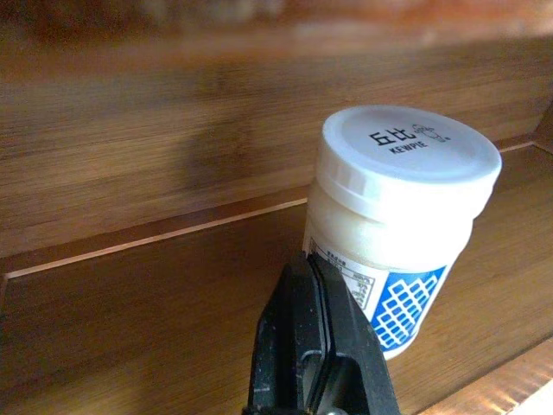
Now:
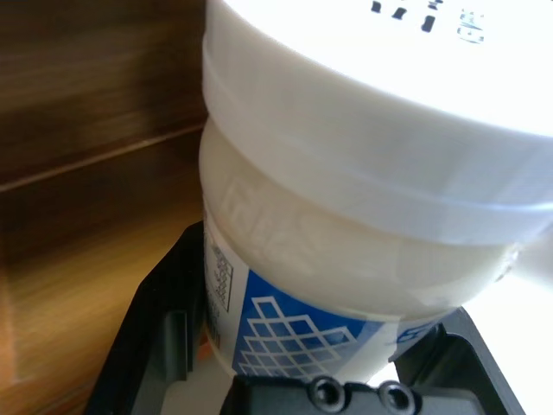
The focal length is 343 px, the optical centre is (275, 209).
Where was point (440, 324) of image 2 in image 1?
on the gripper
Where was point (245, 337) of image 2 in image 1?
on the gripper
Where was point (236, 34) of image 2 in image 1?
moved
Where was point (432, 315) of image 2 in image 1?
moved
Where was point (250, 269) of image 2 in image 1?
moved
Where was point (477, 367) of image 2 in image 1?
on the gripper
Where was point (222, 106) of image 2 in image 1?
moved
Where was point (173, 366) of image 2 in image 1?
on the gripper
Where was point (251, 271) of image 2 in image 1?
moved
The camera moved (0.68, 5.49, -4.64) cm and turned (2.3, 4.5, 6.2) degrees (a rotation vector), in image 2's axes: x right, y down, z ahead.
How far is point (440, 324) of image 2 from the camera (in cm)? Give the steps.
Match in image 1: it moves with the camera, so can't triangulate
Depth by eye ~ 6.9 cm
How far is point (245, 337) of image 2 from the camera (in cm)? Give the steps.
Match in image 1: it moves with the camera, so can't triangulate
Depth by eye ~ 6.7 cm
